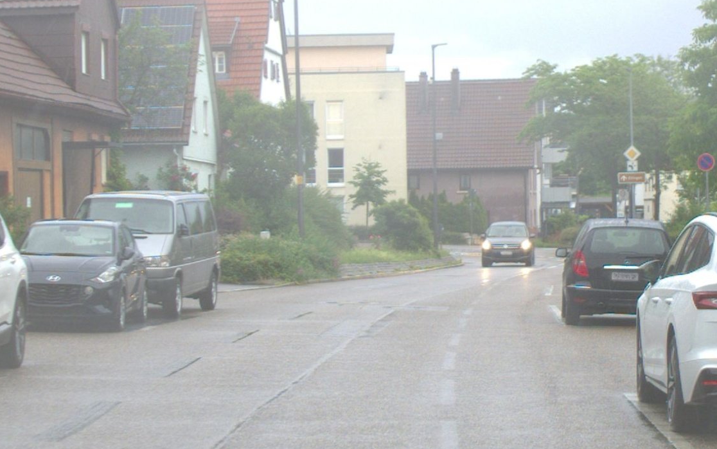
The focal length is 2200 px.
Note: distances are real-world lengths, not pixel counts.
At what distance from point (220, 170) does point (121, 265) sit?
4384 cm

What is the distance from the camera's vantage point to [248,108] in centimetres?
7749

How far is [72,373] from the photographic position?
71.6 feet

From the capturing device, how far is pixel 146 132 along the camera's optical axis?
58.0 meters

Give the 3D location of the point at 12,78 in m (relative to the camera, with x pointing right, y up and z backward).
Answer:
(-7.08, 2.96, -44.97)

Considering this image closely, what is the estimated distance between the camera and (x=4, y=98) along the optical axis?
44527 mm

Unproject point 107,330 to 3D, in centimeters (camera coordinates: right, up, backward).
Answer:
(-339, -141, -2964)

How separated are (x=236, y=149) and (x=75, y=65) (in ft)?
73.4

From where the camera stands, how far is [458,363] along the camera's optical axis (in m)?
24.5

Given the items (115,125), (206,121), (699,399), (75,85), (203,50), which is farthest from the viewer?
(206,121)

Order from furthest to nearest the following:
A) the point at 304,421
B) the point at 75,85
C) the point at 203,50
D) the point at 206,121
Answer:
the point at 206,121 > the point at 203,50 > the point at 75,85 > the point at 304,421

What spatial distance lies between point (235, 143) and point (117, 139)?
19.3 m

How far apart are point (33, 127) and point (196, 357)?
23.7 metres

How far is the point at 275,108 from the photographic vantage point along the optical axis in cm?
7503

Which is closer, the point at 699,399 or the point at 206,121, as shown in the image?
the point at 699,399

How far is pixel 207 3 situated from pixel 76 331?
44.0 meters

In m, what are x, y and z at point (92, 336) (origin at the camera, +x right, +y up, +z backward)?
(-3.39, -1.42, -28.02)

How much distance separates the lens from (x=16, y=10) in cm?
5328

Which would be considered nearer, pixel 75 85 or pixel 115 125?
pixel 75 85

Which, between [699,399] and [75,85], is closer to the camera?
[699,399]

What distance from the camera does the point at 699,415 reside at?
15585 millimetres

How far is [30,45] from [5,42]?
2.98 meters

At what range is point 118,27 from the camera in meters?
56.2
